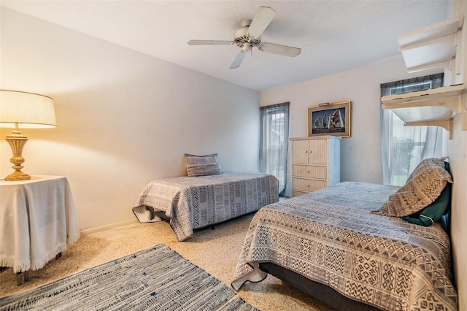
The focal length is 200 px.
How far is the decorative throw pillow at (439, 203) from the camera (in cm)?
112.9
